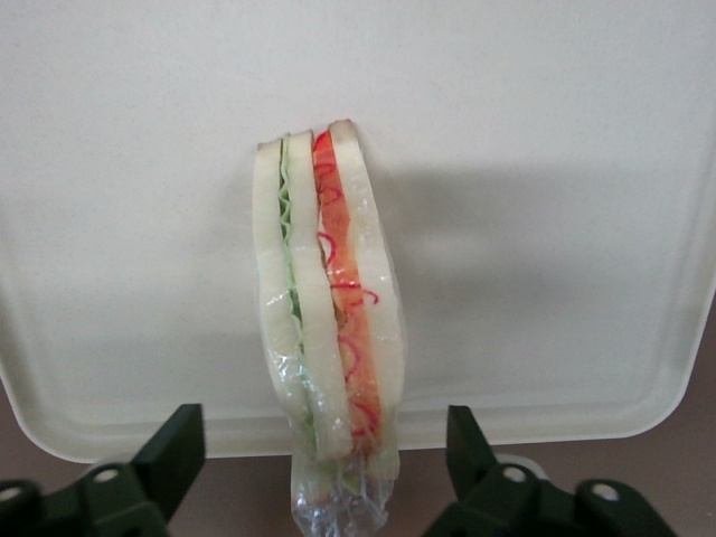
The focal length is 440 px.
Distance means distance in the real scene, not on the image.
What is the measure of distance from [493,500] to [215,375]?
0.600 feet

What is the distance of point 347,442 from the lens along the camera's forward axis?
15.5 centimetres

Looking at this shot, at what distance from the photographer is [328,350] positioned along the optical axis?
0.151 metres

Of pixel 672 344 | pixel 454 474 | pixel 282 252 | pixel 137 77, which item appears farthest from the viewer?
pixel 672 344

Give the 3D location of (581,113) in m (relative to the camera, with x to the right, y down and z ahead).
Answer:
(0.100, -0.073, 0.197)

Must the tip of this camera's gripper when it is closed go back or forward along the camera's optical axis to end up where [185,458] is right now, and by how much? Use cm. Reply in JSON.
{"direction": "back", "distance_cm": 2.9}

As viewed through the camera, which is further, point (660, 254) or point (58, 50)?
point (660, 254)

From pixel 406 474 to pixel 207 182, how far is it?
0.210 m

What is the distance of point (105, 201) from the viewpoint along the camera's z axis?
8.05 inches

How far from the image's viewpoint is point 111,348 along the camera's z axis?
0.765 feet

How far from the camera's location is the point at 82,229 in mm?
209

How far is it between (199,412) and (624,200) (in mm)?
213

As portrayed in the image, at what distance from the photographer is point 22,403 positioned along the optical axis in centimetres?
24.2

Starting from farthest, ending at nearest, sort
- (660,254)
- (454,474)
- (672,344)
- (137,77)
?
(672,344) > (660,254) > (137,77) > (454,474)

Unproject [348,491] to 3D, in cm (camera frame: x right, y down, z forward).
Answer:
(-0.5, 8.2, 16.2)

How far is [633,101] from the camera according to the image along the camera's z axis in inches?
7.71

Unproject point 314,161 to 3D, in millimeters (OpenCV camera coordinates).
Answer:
(-19, -47, 182)

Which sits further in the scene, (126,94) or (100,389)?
(100,389)

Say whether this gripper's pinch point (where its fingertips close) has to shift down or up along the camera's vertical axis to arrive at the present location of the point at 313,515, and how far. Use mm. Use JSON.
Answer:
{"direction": "down", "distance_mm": 40}

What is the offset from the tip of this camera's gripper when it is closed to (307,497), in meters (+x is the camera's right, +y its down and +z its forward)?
(-0.008, 0.032, 0.001)

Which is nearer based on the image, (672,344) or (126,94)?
(126,94)

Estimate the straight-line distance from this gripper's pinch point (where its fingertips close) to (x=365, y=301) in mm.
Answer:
46

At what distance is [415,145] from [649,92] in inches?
4.24

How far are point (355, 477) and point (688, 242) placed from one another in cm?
20.3

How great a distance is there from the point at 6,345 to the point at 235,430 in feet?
0.424

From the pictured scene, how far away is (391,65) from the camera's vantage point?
0.613 ft

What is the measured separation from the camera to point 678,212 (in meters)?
0.216
